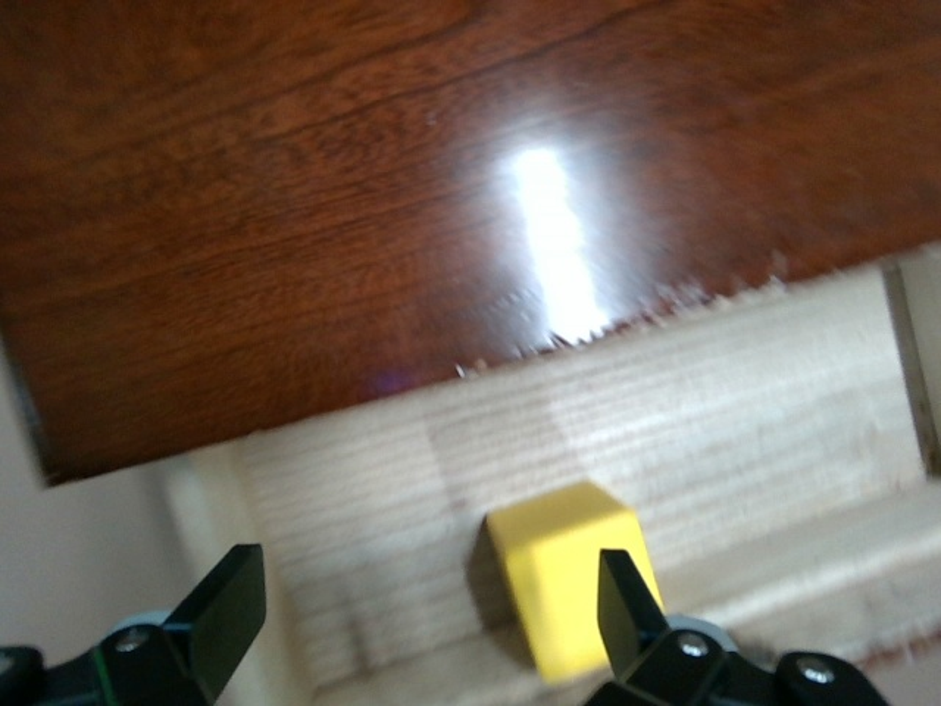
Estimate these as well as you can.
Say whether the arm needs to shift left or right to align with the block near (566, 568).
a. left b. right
b.
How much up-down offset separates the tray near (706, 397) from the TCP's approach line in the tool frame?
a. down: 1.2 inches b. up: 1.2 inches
b.
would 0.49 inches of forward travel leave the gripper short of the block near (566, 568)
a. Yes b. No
a.
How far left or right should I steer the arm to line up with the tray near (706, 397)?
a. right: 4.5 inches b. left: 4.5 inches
a.
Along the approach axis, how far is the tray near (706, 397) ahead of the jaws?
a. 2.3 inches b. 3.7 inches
b.
